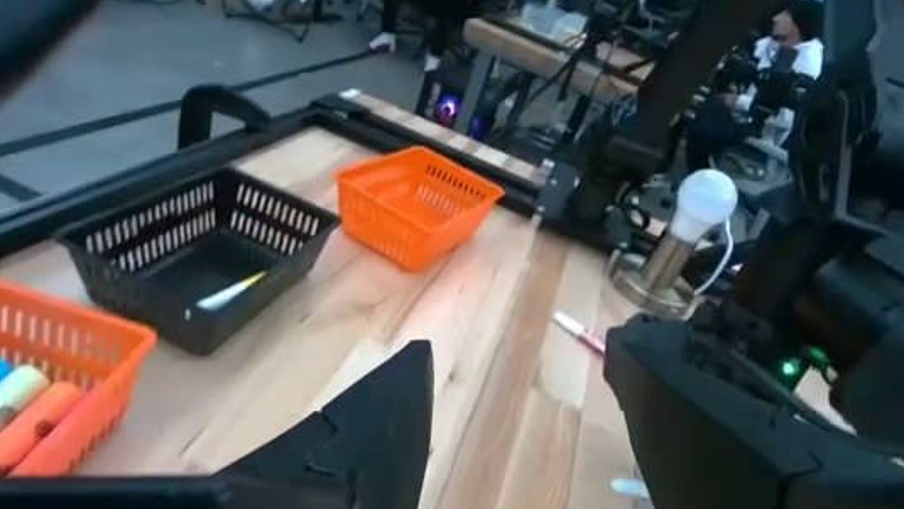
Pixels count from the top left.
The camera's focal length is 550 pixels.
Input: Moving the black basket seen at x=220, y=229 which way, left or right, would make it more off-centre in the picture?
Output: Left.
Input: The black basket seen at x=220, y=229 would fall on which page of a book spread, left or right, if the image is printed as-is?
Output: Left.
